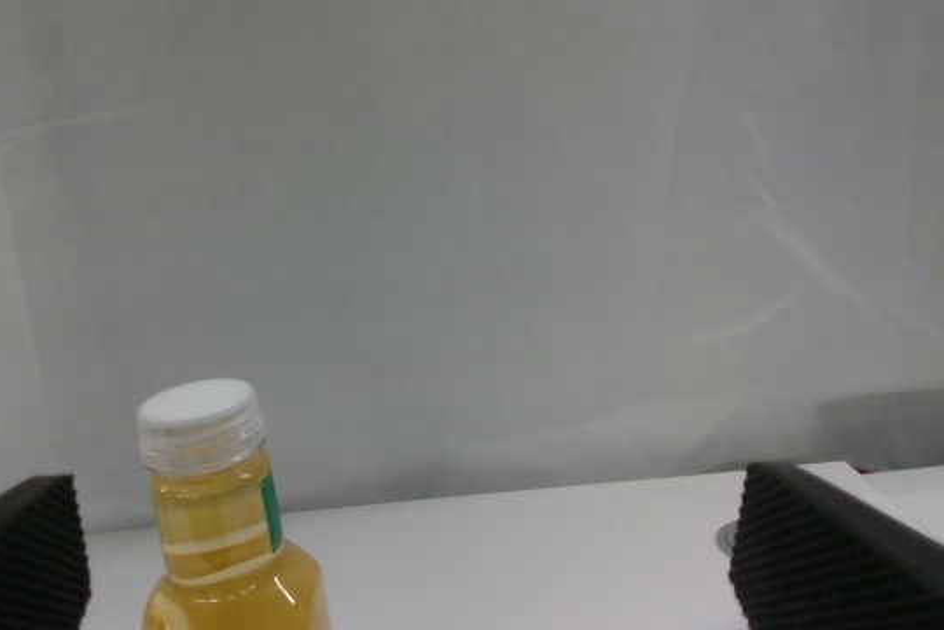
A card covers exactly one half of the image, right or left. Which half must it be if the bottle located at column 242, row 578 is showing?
right

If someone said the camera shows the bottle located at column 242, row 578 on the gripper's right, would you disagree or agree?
disagree

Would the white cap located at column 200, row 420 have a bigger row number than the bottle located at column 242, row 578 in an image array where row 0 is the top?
no

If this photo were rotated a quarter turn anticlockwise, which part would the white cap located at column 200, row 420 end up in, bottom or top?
bottom

